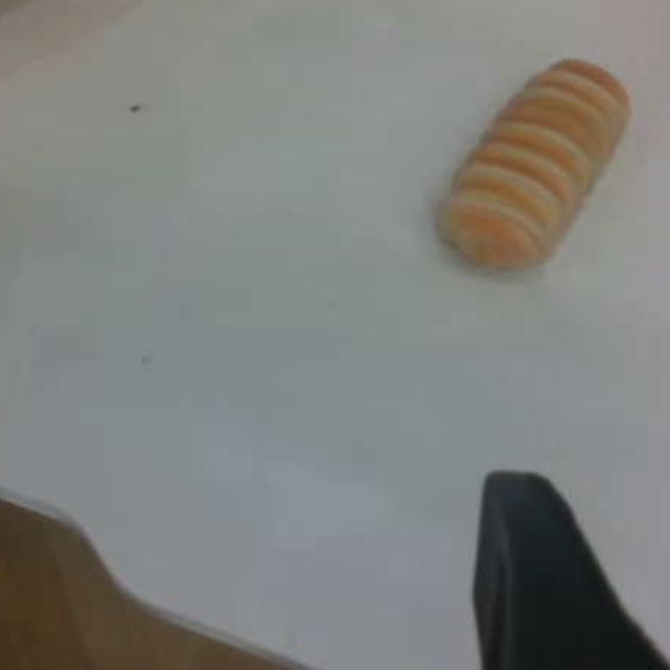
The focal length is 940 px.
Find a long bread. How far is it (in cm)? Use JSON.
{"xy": [534, 165], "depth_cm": 48.7}
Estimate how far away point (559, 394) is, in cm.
46.4
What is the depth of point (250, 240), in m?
0.510
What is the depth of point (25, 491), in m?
0.439
